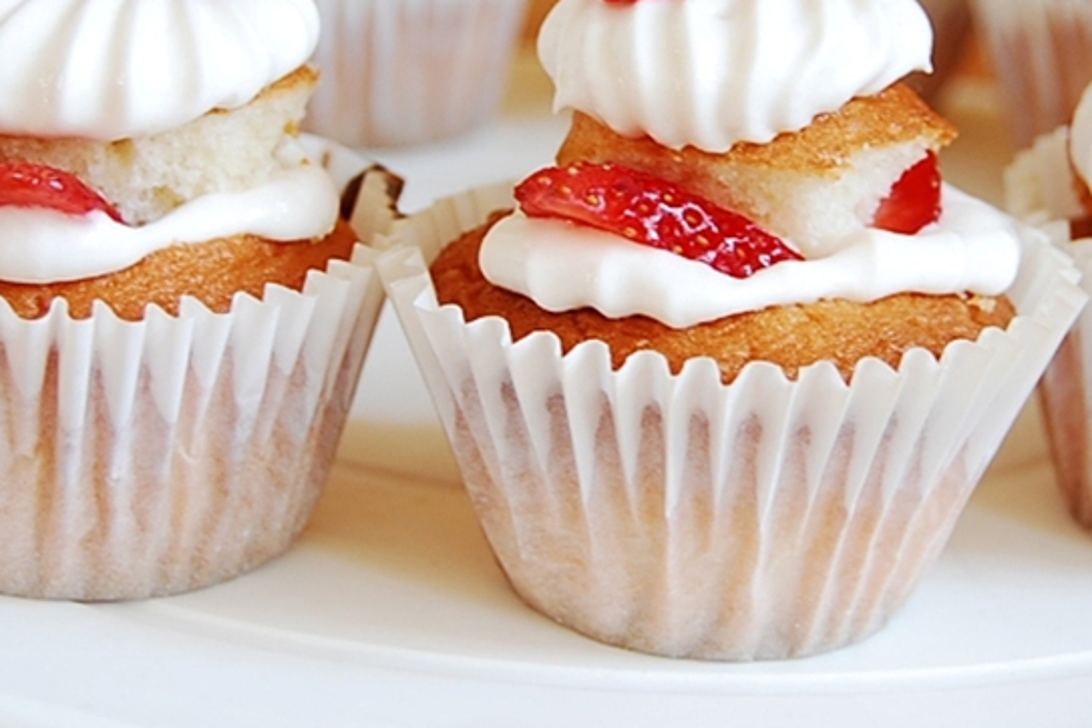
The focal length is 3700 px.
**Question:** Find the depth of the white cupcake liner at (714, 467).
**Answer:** 38 centimeters

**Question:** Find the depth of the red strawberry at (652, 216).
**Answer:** 38 centimeters

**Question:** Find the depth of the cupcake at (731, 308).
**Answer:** 38 centimeters

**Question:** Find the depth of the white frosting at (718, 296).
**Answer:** 38 centimeters

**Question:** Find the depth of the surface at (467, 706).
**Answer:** 37 centimeters

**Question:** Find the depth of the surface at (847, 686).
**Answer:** 38 centimeters

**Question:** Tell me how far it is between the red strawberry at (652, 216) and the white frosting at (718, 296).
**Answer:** 1 centimeter

